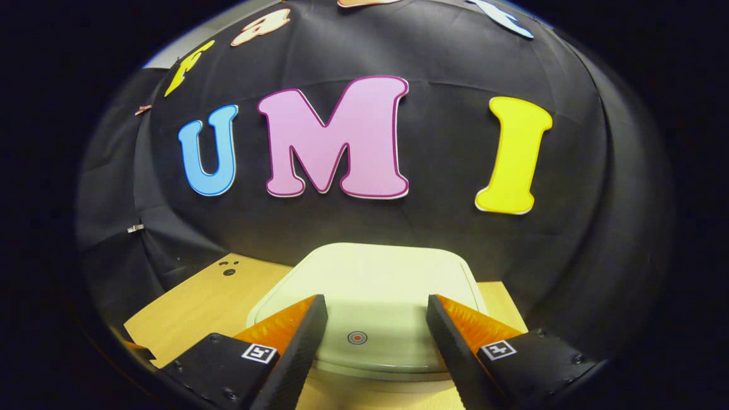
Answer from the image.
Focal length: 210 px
Operator: From the camera, how far is point (382, 120), in centimeters?
Robot: Around 36.5 cm.
Operator: Find the depth of point (503, 255). In centimeters, please.
Robot: Point (503, 255) sits about 43.1 cm away.
Operator: dist point (412, 205) to point (503, 255), in centimeters?
Robot: Approximately 30.2 cm.
